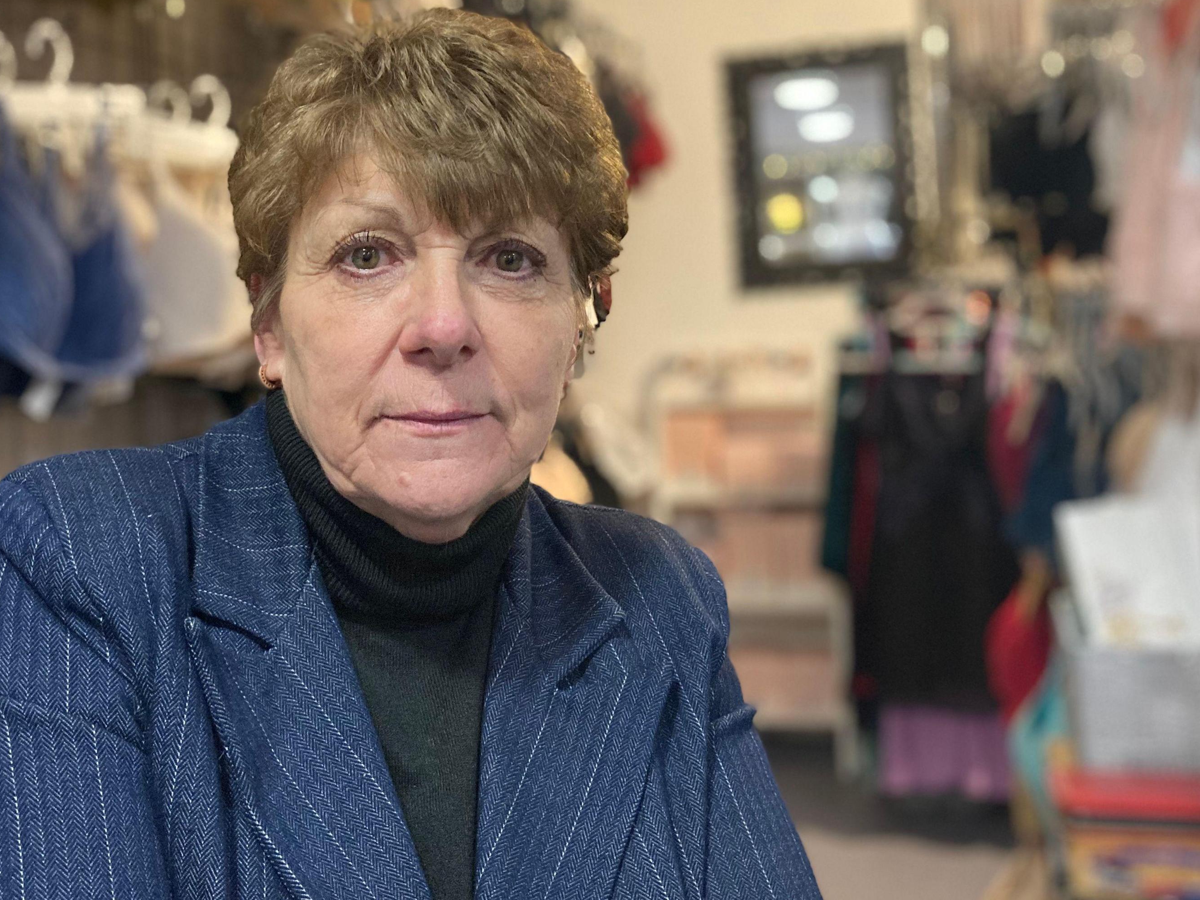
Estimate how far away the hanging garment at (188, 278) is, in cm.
229.3
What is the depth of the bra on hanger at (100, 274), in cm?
212.3
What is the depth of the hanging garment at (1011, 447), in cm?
392.4
